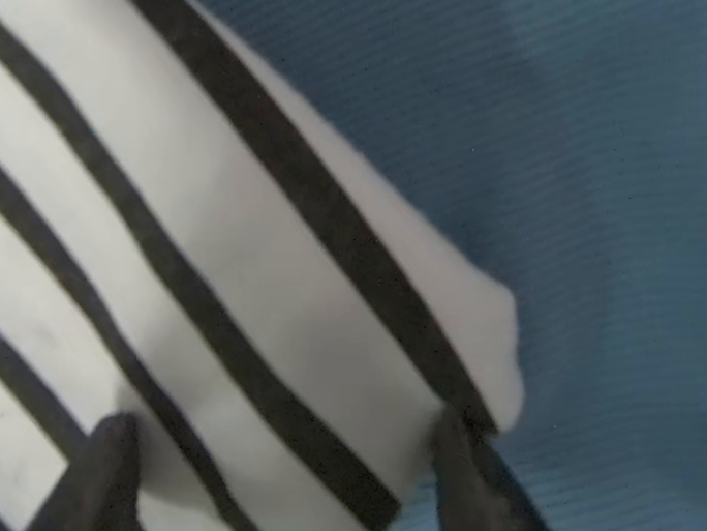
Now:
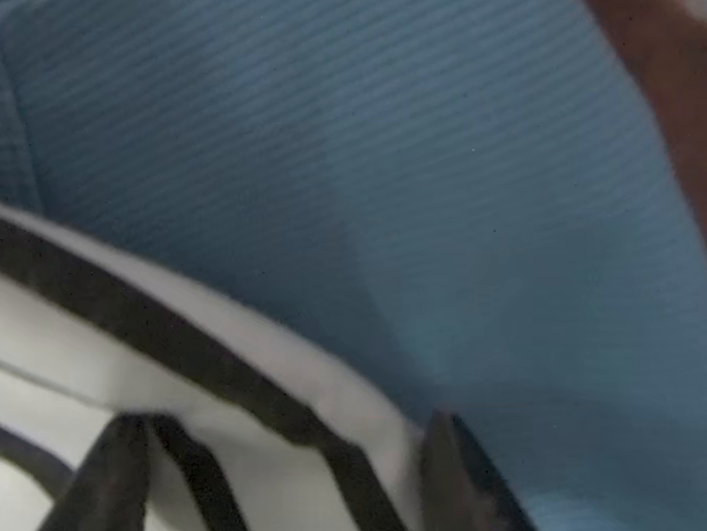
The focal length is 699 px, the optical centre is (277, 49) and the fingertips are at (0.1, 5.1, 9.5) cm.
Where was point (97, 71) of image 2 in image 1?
out of view
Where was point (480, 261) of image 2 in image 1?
[558, 32]
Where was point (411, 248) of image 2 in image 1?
[492, 19]
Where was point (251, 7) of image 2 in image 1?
out of view
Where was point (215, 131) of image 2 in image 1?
out of view
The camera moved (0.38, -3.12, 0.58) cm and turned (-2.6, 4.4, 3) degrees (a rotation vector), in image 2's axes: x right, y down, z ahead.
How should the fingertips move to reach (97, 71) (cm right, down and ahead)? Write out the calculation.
Same point in image 1: out of view, so can't triangulate
Depth ~ 8.5 cm
Right of the camera = (x - centre x) * depth / focal length = (97 - 277) * 8.5 / 699 = -2.2 cm
Down from the camera = (y - centre y) * depth / focal length = (71 - 49) * 8.5 / 699 = 0.3 cm
From the fingertips = (right, down, depth) - fingertips = (-2.2, 0.3, 8.5) - (0.1, 5.1, 9.5) = (-2.3, -4.8, -1.0) cm
Is that point where the fingertips would close? no
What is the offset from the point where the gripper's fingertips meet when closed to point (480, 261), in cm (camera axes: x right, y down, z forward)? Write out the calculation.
Same point in image 1: (558, 32)
Lens distortion: small
Without the rotation = (558, 32) rotated by (2.6, -4.4, -3) degrees = (496, -12)
Parallax in y = -12 - 261 = -273 px
Pixels from centre = -12 - 49 = -61 px
Depth = (focal length * move down - pixels from centre * move ahead) / parallax = (699 * (-3.12) - (-61) * 0.58) / (-273) = (-2180.88 - (-35.38)) / (-273) = -2145.5 / (-273) = 7.9 cm
Right of the camera ~ 2.3 cm
Down from the camera ~ 2.2 cm
From the fingertips = (right, down, depth) - fingertips = (2.3, 2.2, 7.9) - (0.1, 5.1, 9.5) = (2.2, -2.9, -1.6) cm
Is that point where the fingertips would close? no
